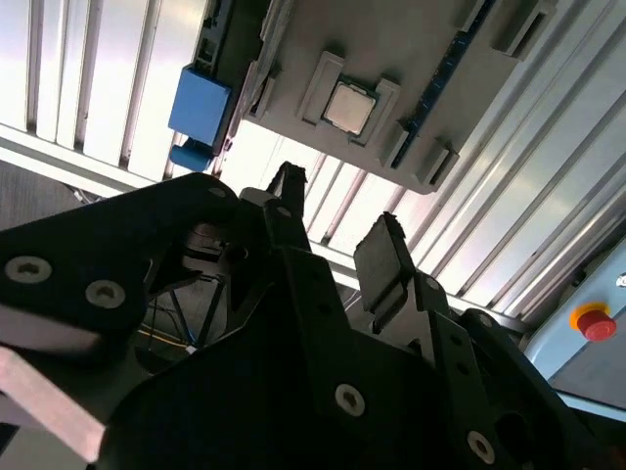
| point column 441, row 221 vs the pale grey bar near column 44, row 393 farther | point column 441, row 221 |
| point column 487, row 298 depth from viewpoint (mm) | 417 |
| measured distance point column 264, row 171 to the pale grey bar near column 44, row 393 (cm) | 30.0 |
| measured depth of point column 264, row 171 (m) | 0.349 |
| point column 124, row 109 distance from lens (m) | 0.323 |
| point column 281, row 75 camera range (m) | 0.295 |
